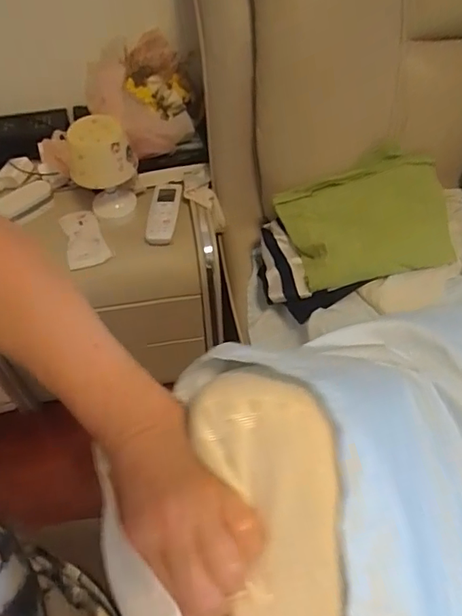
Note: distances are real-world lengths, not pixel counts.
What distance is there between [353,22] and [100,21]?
60.7 centimetres

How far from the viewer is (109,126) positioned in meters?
0.80

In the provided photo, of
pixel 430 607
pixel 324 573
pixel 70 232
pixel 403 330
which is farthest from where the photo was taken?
pixel 70 232

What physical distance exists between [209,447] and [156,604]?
3.36 inches

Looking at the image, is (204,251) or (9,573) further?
(204,251)

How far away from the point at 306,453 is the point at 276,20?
107.8 centimetres

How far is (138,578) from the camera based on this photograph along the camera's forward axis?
0.859ft

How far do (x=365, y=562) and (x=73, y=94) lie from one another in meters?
1.08

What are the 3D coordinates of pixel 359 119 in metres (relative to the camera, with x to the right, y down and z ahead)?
(0.186, -0.274, 0.749)

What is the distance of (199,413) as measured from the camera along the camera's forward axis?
30.1 centimetres

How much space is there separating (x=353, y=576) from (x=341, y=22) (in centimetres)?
120.9

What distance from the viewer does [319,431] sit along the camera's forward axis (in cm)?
25.5

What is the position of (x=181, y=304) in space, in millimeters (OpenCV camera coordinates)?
(-93, -5, 941)

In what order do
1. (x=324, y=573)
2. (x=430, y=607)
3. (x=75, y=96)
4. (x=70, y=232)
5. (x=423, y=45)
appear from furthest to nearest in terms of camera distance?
1. (x=75, y=96)
2. (x=70, y=232)
3. (x=423, y=45)
4. (x=430, y=607)
5. (x=324, y=573)

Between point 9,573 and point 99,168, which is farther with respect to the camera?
point 99,168

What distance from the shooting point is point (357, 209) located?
83.7 cm

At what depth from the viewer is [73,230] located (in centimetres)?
91.8

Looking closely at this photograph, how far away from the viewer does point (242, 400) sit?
28.8 centimetres

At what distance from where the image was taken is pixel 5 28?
831mm

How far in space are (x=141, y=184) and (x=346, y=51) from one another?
0.67m

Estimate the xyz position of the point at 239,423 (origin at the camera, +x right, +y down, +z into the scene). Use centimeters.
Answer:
(0.5, 6.6, 28.4)

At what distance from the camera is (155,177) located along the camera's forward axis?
96.2 cm
